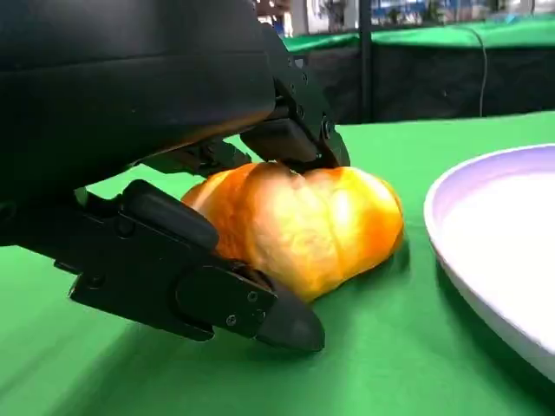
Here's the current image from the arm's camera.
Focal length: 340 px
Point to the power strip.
The camera can't see the power strip from here.
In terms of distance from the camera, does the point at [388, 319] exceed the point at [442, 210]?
No.
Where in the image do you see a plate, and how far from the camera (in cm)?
[494, 225], 15.9 centimetres
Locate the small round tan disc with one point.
I don't see a small round tan disc.
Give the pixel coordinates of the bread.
[312, 225]
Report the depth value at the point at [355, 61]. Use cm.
72.4 centimetres.
